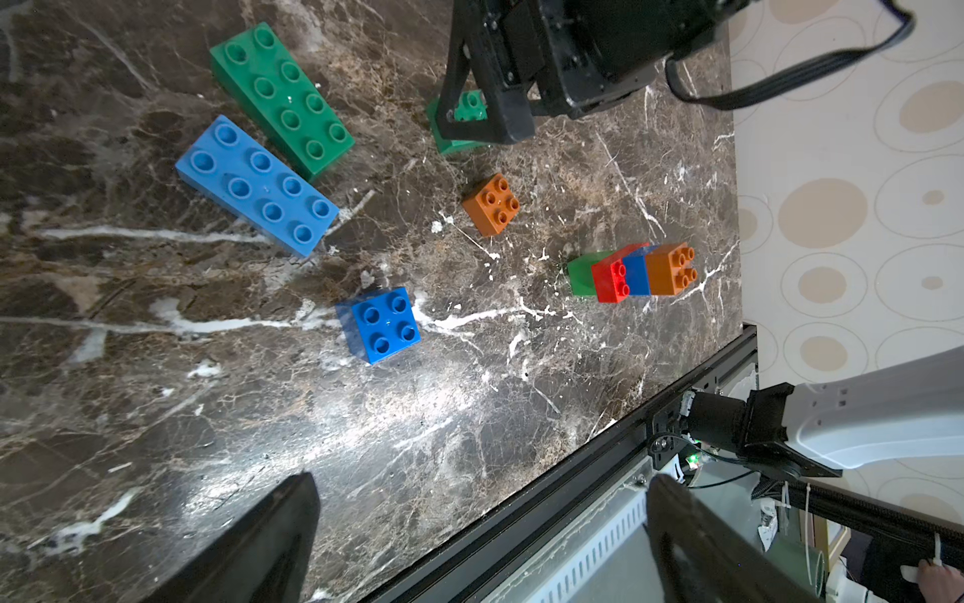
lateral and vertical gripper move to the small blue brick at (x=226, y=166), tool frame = 119 millimetres to the left, 69 millimetres up.
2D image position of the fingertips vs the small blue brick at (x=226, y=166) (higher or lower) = Lower.
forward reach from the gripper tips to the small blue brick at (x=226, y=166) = 107 millimetres.
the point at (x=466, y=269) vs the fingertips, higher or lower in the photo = Higher.
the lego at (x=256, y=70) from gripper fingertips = 203 millimetres.
